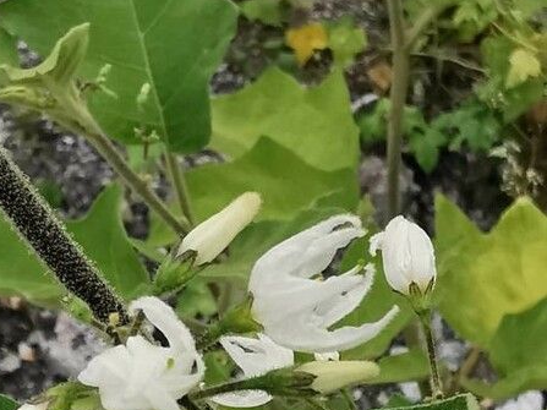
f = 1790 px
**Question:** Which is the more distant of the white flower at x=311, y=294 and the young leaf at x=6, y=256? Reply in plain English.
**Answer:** The young leaf, I'd say.

